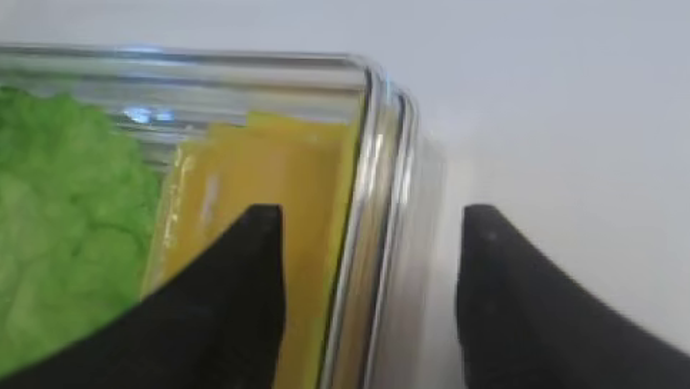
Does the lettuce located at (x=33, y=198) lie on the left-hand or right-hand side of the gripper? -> left
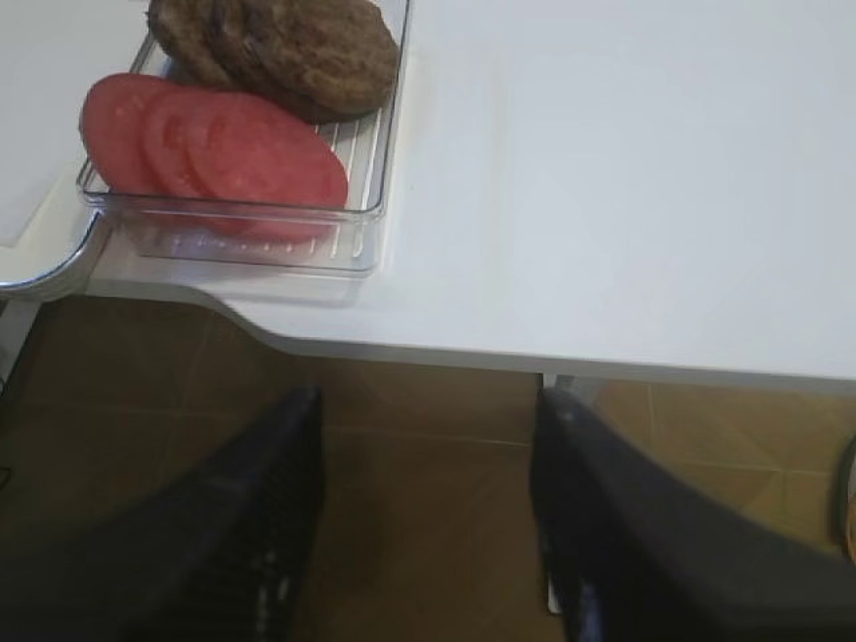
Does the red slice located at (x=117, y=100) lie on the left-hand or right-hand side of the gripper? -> left
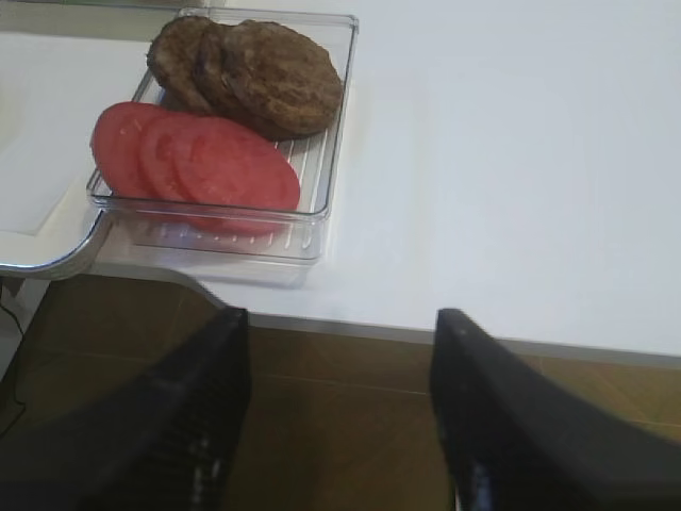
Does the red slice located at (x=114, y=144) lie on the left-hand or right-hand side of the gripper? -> left
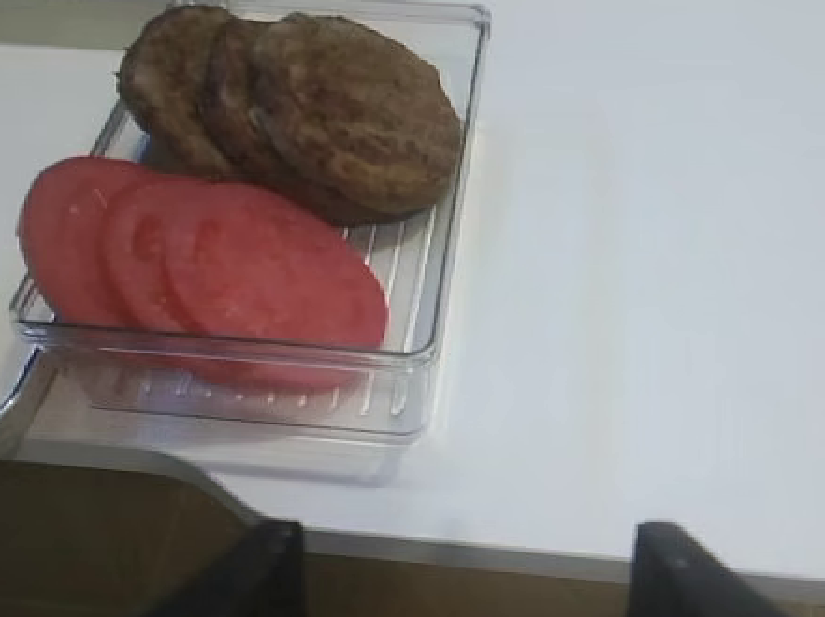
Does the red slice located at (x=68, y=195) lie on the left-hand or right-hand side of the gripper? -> left
